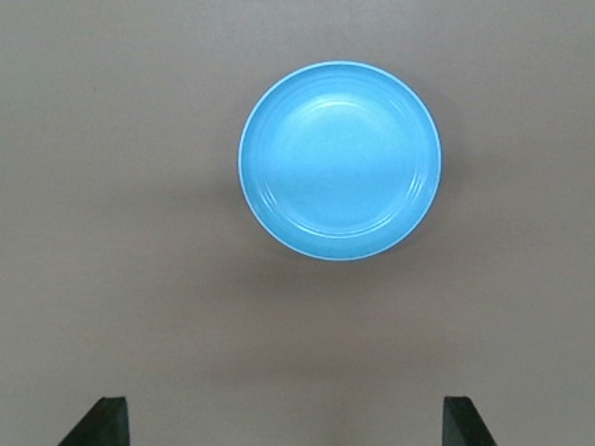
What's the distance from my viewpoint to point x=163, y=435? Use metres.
It's roughly 0.639 m from the lens.

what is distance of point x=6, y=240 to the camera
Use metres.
It's about 0.578 m away.

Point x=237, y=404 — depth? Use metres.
Around 0.622 m.

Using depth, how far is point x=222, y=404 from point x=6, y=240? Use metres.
roughly 0.296 m

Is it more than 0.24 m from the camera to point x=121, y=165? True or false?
True.

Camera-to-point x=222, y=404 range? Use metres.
About 0.623 m from the camera.

